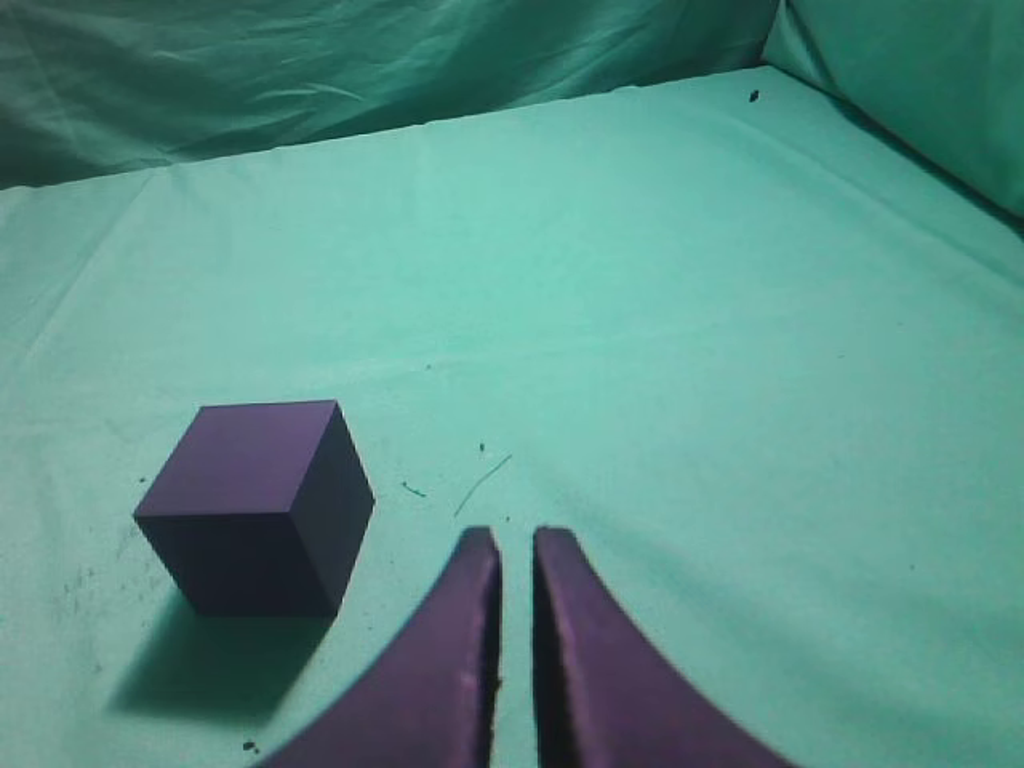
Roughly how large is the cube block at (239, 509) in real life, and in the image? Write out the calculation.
Real size ~ 8.7 cm
Opposite edges: (136, 509), (372, 509)
Size in the image = 372 - 136 = 236 px
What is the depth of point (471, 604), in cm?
9.0
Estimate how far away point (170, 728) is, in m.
0.255
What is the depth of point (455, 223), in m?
0.505
